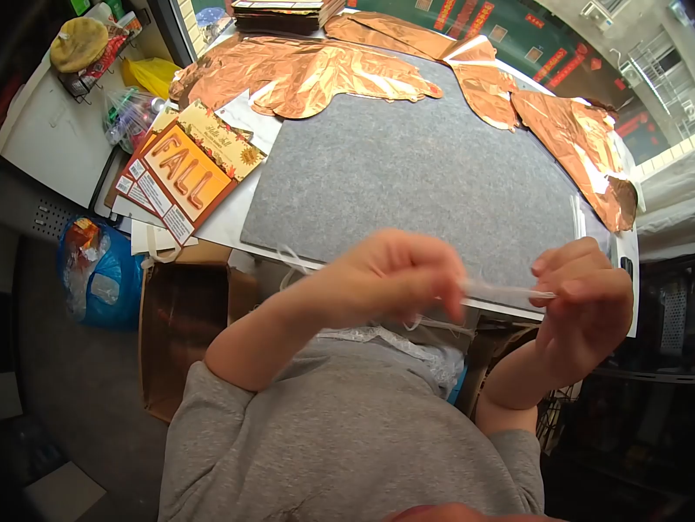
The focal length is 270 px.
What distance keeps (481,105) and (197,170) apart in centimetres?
48.5

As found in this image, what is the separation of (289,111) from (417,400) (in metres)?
0.43

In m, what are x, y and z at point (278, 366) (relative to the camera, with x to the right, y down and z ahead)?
(-0.083, 0.124, 0.290)

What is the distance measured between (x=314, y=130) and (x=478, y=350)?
656 millimetres

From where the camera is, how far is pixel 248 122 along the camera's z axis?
344 mm

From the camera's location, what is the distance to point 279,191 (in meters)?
0.32

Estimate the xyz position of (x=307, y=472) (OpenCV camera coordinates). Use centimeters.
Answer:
(-3.8, 18.7, 18.1)

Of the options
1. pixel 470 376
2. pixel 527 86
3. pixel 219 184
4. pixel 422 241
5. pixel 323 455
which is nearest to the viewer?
pixel 422 241

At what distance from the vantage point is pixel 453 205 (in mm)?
343

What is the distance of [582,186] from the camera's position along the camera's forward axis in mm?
385

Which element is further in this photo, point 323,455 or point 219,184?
point 219,184

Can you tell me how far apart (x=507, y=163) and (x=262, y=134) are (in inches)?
15.50

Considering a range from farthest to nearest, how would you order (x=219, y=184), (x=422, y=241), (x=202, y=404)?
(x=219, y=184) > (x=202, y=404) > (x=422, y=241)

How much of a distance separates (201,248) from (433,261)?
659 mm

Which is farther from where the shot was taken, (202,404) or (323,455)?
(202,404)

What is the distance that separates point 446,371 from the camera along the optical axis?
1.612 ft

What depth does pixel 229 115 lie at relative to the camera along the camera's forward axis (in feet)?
1.13

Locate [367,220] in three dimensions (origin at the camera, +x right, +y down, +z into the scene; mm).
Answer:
(24, -50, 328)

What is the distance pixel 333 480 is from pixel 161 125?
1.732 ft

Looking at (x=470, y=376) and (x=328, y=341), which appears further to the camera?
(x=470, y=376)

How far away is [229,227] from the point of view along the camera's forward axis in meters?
0.32

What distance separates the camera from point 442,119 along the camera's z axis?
1.200ft

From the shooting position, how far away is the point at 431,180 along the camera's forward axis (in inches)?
13.57
